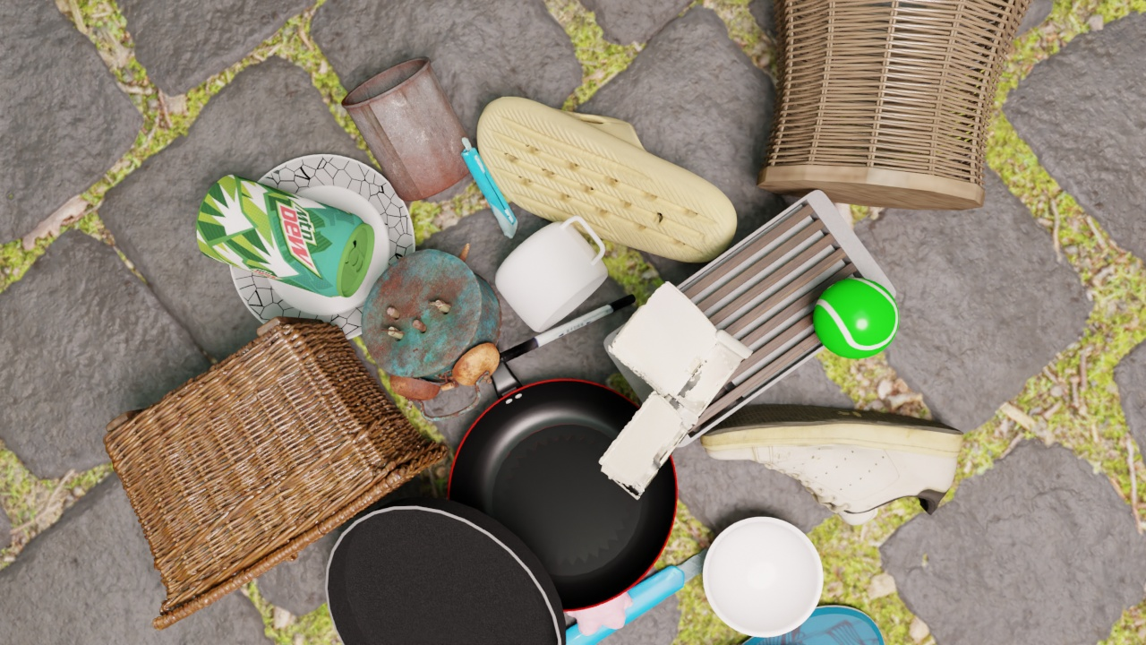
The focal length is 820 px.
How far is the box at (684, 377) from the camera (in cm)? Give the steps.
Edge pixels: (722, 330), (605, 474)
Actual span across the view ~ 13.8 cm
Span in the image = sqrt((722 - 605)**2 + (474 - 330)**2) = 186 px
Depth = focal length * actual span / span in the image = 820 * 13.8 / 186 = 60.8 cm
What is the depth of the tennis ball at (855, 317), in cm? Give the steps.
Edge pixels: (812, 317), (899, 317)
Actual span across the view ~ 7.0 cm
Span in the image = 899 - 812 = 87 px
Depth = focal length * actual span / span in the image = 820 * 7.0 / 87 = 66.0 cm
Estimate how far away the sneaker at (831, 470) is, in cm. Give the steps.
Edge pixels: (700, 442), (954, 477)
Actual span across the view ~ 23.9 cm
Span in the image = sqrt((954 - 700)**2 + (477 - 442)**2) = 256 px
Depth = focal length * actual span / span in the image = 820 * 23.9 / 256 = 76.6 cm
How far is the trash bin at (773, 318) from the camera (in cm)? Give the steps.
Edge pixels: (681, 444), (894, 288)
Actual span across the view ~ 24.2 cm
Span in the image = sqrt((894 - 681)**2 + (444 - 288)**2) = 264 px
Depth = focal length * actual span / span in the image = 820 * 24.2 / 264 = 75.2 cm
